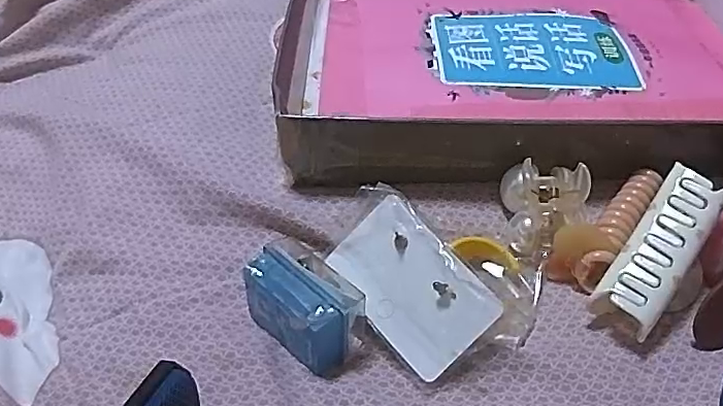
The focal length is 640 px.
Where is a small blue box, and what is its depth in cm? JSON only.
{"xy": [303, 304], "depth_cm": 21.6}
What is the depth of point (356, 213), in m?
0.278
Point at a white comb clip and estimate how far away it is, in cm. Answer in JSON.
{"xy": [682, 215], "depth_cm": 24.3}
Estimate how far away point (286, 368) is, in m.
0.222
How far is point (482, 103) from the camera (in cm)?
33.8
